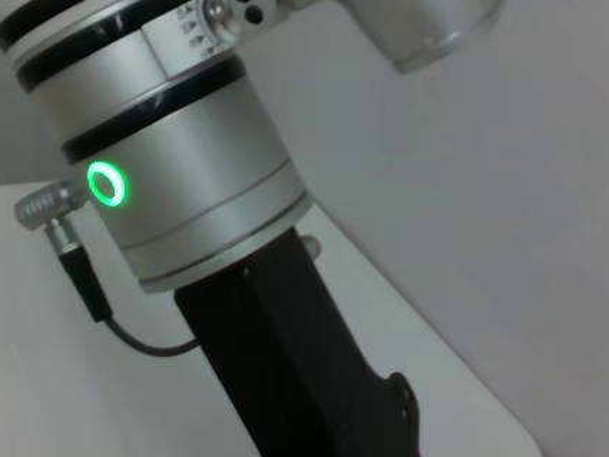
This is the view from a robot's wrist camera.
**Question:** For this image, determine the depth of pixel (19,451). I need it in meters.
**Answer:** around 0.472 m

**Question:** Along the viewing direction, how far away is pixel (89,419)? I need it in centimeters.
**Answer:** around 49.9 cm

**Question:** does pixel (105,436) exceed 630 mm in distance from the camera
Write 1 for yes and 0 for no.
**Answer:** 0

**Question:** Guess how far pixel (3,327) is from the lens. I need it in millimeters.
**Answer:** around 552 mm

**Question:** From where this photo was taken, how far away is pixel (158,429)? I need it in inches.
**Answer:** around 19.7 in

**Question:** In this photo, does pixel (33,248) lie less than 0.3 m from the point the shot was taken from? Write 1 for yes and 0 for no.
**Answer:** 0

